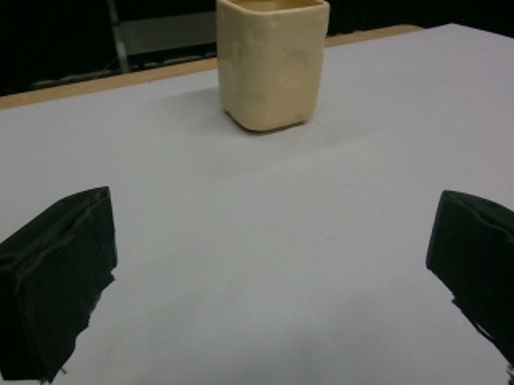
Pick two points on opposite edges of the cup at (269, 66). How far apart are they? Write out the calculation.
Actual size ≈ 10.0 cm
Edges: (217, 66), (322, 66)
Apparent size = 322 - 217 = 105 px
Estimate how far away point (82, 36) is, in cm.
187.8
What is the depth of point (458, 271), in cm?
8.3
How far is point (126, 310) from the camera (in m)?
0.196
